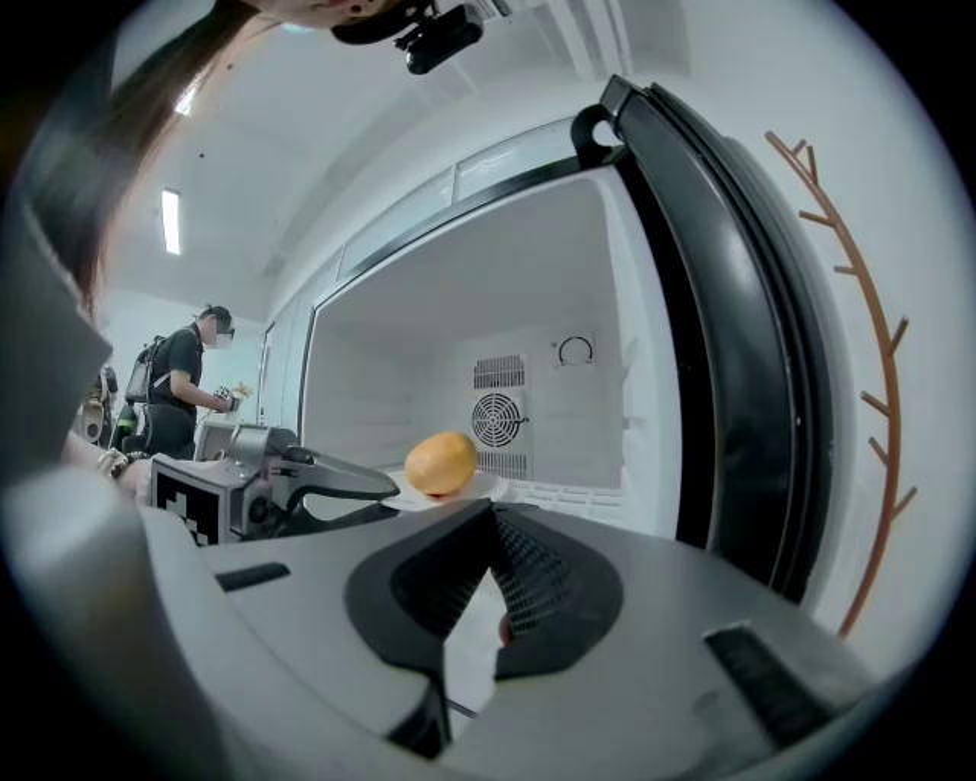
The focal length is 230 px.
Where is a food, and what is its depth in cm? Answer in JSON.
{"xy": [439, 462], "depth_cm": 20.1}
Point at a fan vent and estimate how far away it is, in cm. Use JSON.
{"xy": [499, 417], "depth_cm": 33.5}
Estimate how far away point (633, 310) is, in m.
0.101
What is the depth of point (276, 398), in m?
1.972
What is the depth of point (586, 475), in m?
0.266
